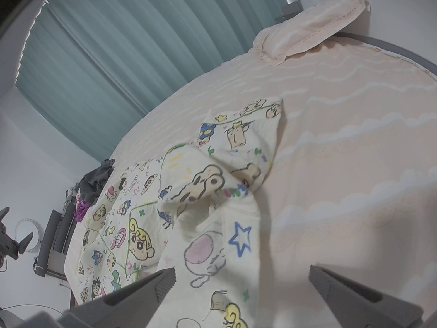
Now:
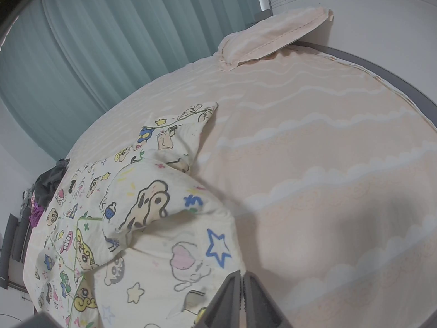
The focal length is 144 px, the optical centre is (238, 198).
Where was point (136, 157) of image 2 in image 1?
[204, 154]
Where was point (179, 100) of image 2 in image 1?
[232, 96]
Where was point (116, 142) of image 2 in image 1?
[168, 140]
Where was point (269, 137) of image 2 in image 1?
[354, 134]
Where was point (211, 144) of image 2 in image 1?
[291, 140]
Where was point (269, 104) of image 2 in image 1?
[341, 99]
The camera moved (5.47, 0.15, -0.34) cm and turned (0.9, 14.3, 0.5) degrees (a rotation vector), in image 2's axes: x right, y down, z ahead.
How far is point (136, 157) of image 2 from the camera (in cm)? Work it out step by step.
Same point in image 1: (204, 154)
Lens distortion: too large to triangulate
Depth by eye ≈ 18.8 cm
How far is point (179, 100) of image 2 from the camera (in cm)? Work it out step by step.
Same point in image 1: (232, 96)
Lens distortion: too large to triangulate
Depth by eye ≈ 30.0 cm
